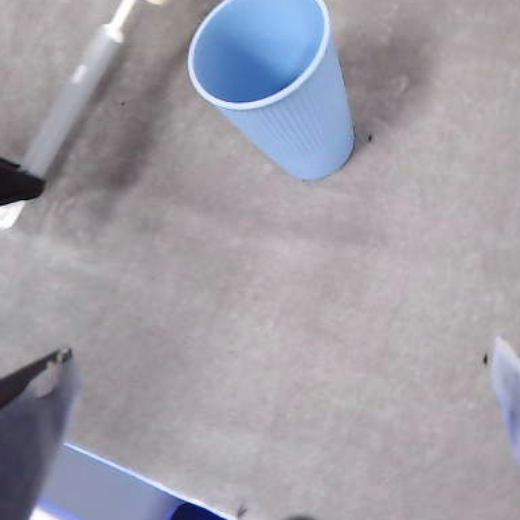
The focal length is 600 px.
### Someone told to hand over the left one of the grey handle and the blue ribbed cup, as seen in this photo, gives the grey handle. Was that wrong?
No

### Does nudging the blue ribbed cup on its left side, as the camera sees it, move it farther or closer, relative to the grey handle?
Farther

